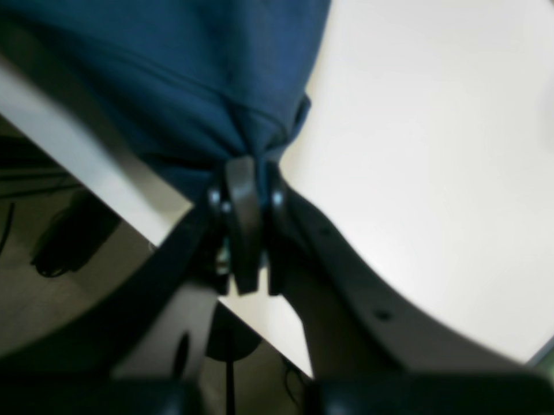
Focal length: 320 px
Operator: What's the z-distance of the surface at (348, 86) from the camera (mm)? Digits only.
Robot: 187
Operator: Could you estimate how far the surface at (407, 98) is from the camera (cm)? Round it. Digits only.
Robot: 19
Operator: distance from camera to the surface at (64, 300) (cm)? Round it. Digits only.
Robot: 93
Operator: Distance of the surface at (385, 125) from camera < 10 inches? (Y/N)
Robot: Y.
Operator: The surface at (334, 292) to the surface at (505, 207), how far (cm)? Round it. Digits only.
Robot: 20
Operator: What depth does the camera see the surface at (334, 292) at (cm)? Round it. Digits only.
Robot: 7
